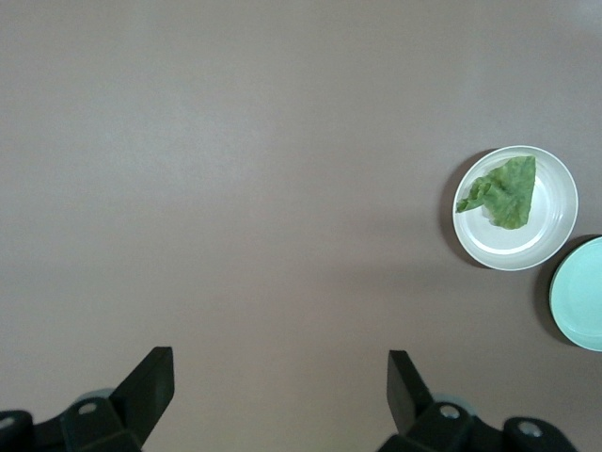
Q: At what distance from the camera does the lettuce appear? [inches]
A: 22.6
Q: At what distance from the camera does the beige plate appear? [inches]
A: 23.5
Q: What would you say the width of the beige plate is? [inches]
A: 7.8
